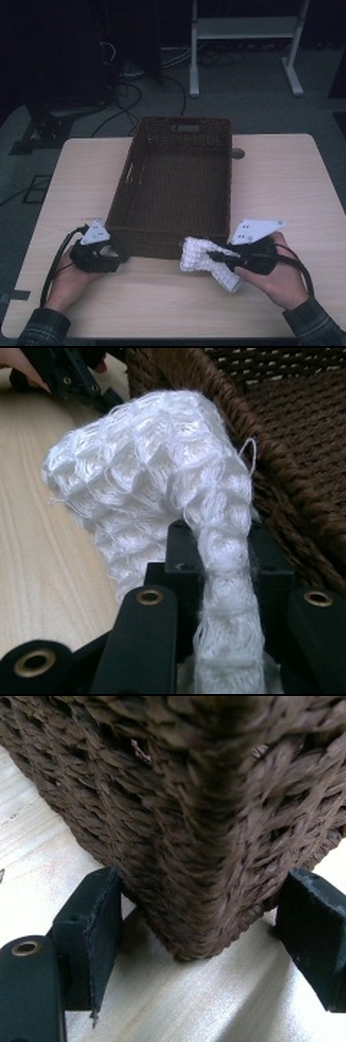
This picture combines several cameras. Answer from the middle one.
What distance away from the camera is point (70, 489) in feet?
0.364

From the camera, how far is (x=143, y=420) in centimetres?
9.6

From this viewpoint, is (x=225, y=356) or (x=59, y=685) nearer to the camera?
(x=59, y=685)

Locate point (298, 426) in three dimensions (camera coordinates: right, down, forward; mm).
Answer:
(111, -84, 292)

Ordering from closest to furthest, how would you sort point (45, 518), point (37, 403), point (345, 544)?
point (345, 544)
point (45, 518)
point (37, 403)

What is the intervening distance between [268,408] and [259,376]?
0.041 metres

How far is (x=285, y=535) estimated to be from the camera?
0.332ft

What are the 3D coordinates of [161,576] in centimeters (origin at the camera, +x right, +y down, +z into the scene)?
(-0.3, 1.4, 8.4)

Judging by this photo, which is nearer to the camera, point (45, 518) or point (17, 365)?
point (45, 518)

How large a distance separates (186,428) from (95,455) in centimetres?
3.1

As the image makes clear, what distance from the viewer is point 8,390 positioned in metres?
0.346

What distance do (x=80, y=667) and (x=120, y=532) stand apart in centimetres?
6.4

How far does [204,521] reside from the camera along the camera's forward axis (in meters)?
0.085

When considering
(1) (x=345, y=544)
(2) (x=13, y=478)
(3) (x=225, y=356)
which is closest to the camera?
(1) (x=345, y=544)

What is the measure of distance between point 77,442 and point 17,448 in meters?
0.213

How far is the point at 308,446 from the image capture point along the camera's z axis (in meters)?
0.276

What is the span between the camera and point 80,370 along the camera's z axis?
25.7cm

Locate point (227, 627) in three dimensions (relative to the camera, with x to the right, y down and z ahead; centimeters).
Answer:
(1.2, 2.3, 7.3)

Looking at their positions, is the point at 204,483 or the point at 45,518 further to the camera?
the point at 45,518

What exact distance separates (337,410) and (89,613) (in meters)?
0.280

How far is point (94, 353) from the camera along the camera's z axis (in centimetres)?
29.7

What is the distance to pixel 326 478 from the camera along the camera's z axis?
25.3 centimetres

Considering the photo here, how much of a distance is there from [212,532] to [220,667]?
0.031 m
